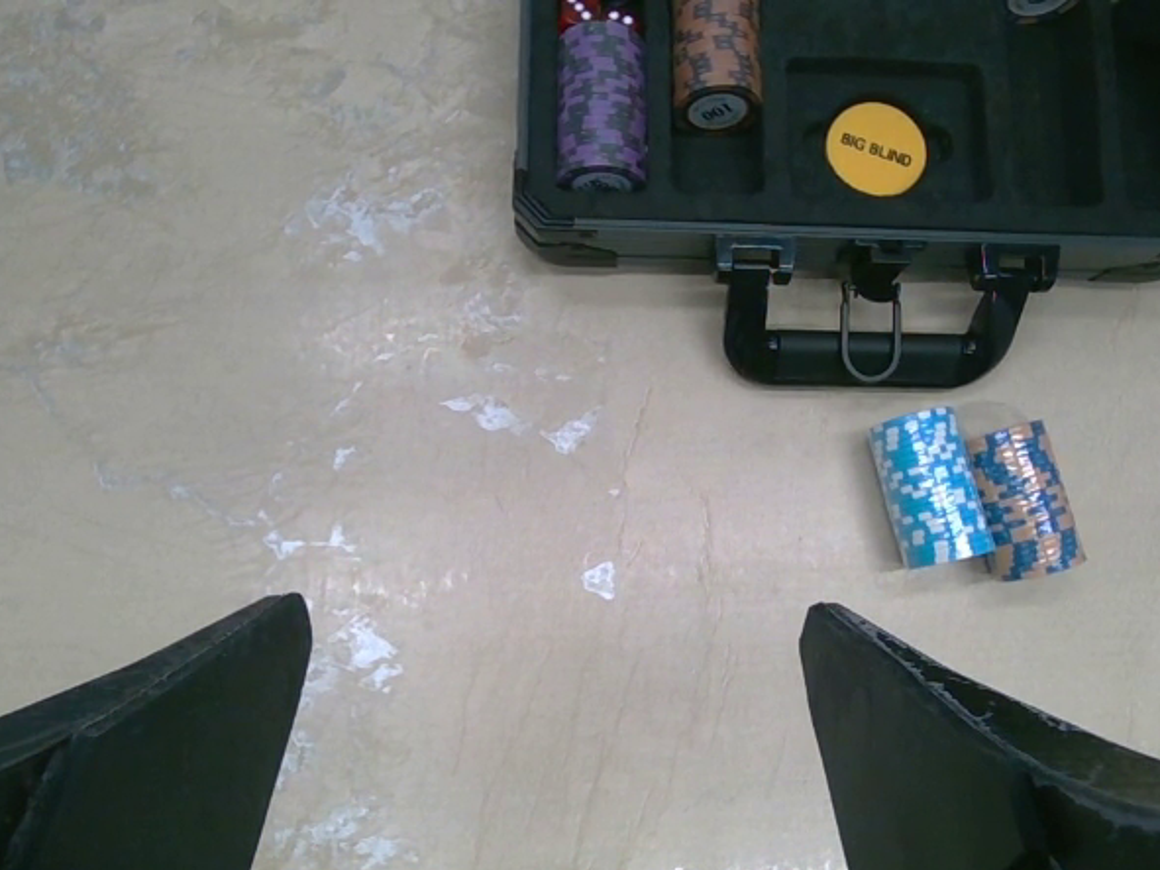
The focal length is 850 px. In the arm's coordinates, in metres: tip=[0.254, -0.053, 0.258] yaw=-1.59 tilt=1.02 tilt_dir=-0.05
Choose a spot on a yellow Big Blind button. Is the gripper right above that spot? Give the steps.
Yellow Big Blind button: at (876, 142)
Spot straight below the gripper: (552, 625)
Offset right in the picture ≈ 0.149 m
Offset up in the picture ≈ 0.224 m
Picture right, in the arm's axes = (cos(yaw), sin(yaw)) = (cos(-1.59), sin(-1.59)) = (-0.019, -1.000)
Picture up, in the arm's axes = (-sin(yaw), cos(yaw)) = (1.000, -0.019)
Move = offset right × picture right + offset up × picture up = 0.149 × (-0.019, -1.000) + 0.224 × (1.000, -0.019) = (0.221, -0.153) m
New position = tip + move = (0.254, -0.053) + (0.221, -0.153) = (0.475, -0.206) m
Distance to move = √(0.221² + (-0.153)²) = 0.269 m
Lined up (within 0.02 m)? 0.269 ≥ 0.02, so no
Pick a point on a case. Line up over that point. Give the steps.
Case: at (1072, 116)
Spot straight below the gripper: (552, 625)
Offset right in the picture ≈ 0.243 m
Offset up in the picture ≈ 0.239 m
Picture right, in the arm's axes = (cos(yaw), sin(yaw)) = (cos(-1.59), sin(-1.59)) = (-0.019, -1.000)
Picture up, in the arm's axes = (-sin(yaw), cos(yaw)) = (1.000, -0.019)
Move = offset right × picture right + offset up × picture up = 0.243 × (-0.019, -1.000) + 0.239 × (1.000, -0.019) = (0.234, -0.248) m
New position = tip + move = (0.254, -0.053) + (0.234, -0.248) = (0.488, -0.301) m
Distance to move = √(0.234² + (-0.248)²) = 0.341 m
Lined up already (within 0.02 m)? 0.341 ≥ 0.02, so no
